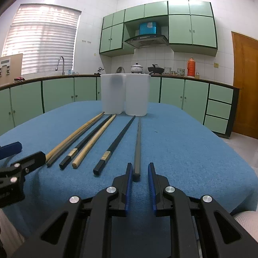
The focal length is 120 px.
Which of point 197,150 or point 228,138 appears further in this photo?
point 228,138

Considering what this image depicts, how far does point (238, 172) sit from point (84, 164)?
20.4 cm

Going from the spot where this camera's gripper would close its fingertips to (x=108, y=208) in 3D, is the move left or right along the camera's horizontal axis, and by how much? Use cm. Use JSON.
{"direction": "left", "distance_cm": 2.6}

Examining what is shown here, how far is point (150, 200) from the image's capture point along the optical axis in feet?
0.301

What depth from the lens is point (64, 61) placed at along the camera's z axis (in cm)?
173.3

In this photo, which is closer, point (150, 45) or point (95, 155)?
point (95, 155)

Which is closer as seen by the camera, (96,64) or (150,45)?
(150,45)

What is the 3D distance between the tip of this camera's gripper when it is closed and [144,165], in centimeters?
1.3

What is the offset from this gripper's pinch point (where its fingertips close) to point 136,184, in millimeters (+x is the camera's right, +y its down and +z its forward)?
(-6, 10, -17)

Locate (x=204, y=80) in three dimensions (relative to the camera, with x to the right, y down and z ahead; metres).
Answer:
(1.023, -0.696, 1.374)

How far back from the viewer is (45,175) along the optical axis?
0.111 metres

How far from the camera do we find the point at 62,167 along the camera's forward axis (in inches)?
4.93

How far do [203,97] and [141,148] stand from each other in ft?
5.575

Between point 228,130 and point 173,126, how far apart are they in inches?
67.43

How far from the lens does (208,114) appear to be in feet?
4.815

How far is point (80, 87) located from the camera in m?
1.630

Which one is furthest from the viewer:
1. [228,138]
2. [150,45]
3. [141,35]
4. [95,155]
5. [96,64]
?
[96,64]

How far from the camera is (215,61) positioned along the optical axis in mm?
1535

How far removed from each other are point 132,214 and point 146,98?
1.019ft

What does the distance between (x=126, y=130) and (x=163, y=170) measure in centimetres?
12.7

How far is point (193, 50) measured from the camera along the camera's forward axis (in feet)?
5.094

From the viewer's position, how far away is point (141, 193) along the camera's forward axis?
0.099 m

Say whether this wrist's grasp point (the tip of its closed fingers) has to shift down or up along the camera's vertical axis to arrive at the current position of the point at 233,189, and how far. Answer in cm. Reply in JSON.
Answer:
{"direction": "down", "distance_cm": 2.4}

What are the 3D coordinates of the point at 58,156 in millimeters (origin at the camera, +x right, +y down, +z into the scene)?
(-100, 37, 149)

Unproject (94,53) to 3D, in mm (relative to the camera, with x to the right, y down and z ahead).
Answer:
(-782, -1641, 2243)

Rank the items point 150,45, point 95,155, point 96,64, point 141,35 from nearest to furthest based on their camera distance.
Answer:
point 95,155 → point 141,35 → point 150,45 → point 96,64

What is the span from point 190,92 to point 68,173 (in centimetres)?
179.7
